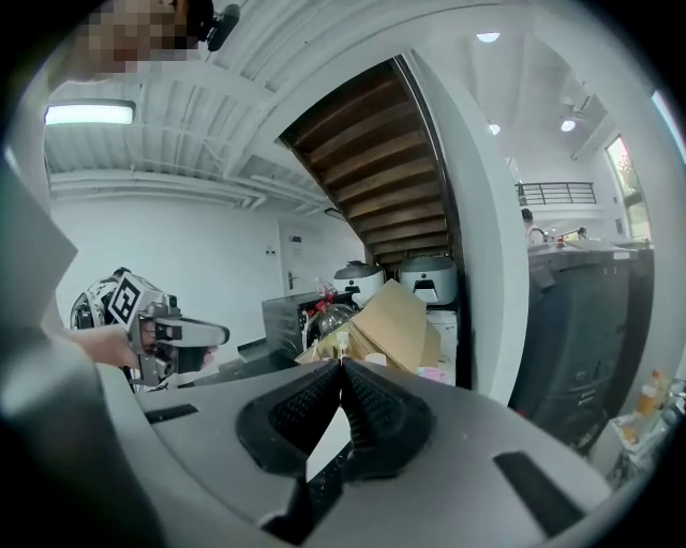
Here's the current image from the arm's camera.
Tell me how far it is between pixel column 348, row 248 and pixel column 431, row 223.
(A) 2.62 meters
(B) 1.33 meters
(A)
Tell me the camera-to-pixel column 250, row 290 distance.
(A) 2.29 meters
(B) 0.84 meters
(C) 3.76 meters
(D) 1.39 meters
(A)
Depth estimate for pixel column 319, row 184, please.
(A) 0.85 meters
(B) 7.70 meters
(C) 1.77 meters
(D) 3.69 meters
(C)
